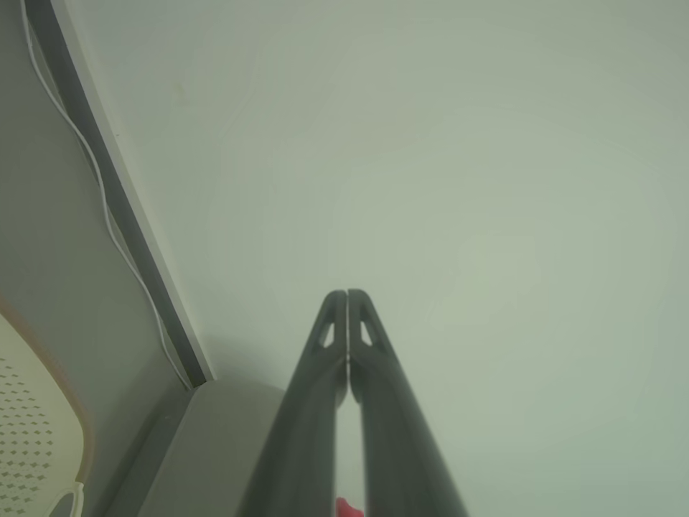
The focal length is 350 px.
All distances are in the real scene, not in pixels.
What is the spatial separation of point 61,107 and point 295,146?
1.358 ft

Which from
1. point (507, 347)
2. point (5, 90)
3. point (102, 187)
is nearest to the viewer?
point (5, 90)

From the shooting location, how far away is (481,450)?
40.27 inches

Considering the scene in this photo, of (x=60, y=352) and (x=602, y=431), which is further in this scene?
(x=602, y=431)

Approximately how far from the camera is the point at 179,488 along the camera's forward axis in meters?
0.576

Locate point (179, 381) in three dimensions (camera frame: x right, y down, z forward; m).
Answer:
(-0.430, 0.323, 0.911)

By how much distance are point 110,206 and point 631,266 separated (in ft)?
3.538

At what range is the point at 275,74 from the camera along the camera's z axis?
1.915ft

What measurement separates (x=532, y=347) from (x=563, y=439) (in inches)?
15.41

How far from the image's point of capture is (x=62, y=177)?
1.994 feet

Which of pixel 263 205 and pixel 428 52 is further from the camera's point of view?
pixel 263 205

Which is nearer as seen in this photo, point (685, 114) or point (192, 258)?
point (685, 114)

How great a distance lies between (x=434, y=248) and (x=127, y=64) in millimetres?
641

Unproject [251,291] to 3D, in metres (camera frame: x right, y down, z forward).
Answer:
(-0.211, 0.077, 0.810)

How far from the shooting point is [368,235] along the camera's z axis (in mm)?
715

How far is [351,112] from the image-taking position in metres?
0.604

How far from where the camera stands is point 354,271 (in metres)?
0.759

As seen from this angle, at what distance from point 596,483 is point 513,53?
1.286 meters

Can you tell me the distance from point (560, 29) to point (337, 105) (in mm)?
361

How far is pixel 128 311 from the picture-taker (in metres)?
0.750

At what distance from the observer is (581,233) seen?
2.219 feet

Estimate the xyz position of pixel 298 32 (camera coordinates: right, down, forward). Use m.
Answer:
(-0.071, -0.350, 0.552)

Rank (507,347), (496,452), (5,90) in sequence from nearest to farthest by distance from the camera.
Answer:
(5,90), (507,347), (496,452)
